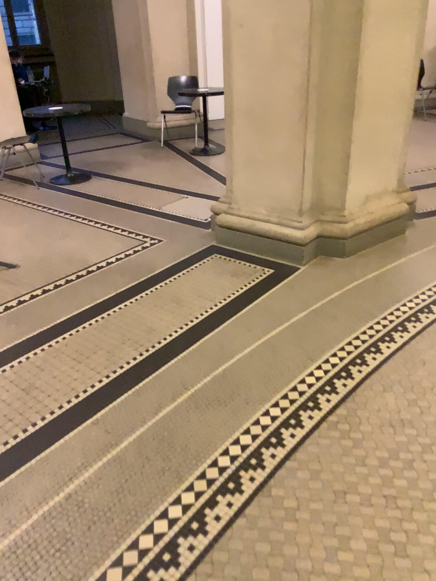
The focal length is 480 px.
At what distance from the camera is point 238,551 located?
4.49ft

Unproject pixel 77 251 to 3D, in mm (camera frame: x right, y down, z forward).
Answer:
(-980, -226, 3369)

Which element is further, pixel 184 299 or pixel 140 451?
pixel 184 299

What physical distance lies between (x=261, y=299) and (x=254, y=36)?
1506mm

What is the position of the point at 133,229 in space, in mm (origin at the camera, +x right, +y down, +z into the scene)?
(-641, -424, 3709)

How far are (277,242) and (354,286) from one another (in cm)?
62

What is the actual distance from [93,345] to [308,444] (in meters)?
1.15

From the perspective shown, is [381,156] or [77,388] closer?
[77,388]

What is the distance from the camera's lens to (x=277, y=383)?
2021 mm

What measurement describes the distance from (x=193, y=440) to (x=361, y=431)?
62 centimetres

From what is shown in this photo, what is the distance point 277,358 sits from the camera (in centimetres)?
218

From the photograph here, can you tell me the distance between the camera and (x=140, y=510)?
4.91ft

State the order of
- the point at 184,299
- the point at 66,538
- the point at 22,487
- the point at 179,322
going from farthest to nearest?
the point at 184,299 → the point at 179,322 → the point at 22,487 → the point at 66,538

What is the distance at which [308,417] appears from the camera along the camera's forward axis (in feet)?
6.03

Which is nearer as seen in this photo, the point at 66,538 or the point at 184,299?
the point at 66,538

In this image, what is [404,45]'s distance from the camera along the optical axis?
2918mm

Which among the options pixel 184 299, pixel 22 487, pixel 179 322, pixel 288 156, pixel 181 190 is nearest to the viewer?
pixel 22 487

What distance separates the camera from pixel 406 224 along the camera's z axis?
3.52m

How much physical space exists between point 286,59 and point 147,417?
2038 millimetres

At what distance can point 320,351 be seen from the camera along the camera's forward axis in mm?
2211

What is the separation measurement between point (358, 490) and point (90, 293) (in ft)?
6.08

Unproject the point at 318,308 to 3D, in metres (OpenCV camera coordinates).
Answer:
(0.53, 0.13, 2.55)

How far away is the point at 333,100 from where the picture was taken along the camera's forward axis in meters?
2.81
